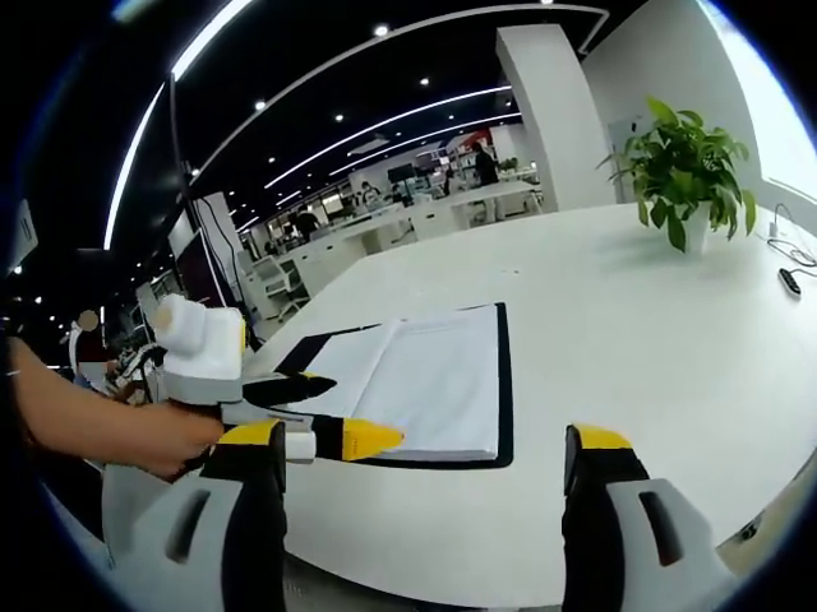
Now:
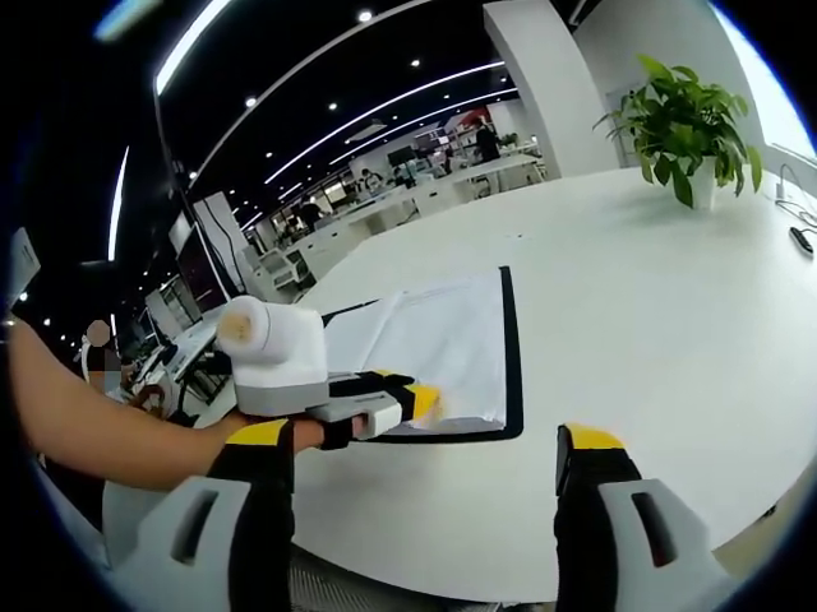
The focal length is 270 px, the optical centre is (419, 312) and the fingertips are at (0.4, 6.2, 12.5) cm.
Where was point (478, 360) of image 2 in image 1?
[474, 393]
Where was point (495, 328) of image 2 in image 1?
[490, 363]
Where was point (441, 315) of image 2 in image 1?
[438, 347]
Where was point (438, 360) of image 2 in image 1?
[435, 391]
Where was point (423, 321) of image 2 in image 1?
[422, 352]
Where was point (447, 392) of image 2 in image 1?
[443, 422]
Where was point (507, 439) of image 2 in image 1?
[498, 467]
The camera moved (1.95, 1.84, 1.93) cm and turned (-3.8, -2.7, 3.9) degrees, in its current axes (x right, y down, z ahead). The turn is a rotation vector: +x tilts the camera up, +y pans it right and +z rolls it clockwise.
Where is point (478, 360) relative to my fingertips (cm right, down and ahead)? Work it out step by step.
Same point in image 1: (474, 393)
Lens distortion: too large to triangulate
Depth ≈ 27.6 cm
Right of the camera ≈ 6.2 cm
Down from the camera ≈ 5.0 cm
From the fingertips = (right, down, depth) - fingertips = (6.2, 5.0, 27.6) - (0.4, 6.2, 12.5) = (5.8, -1.2, 15.1) cm
If I closed now, would that point be between the fingertips? no
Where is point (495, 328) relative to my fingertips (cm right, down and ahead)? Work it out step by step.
Same point in image 1: (490, 363)
Lens distortion: too large to triangulate
Depth ≈ 31.1 cm
Right of the camera ≈ 9.1 cm
Down from the camera ≈ 1.8 cm
From the fingertips = (right, down, depth) - fingertips = (9.1, 1.8, 31.1) - (0.4, 6.2, 12.5) = (8.7, -4.4, 18.6) cm
If I closed now, would that point be between the fingertips? no
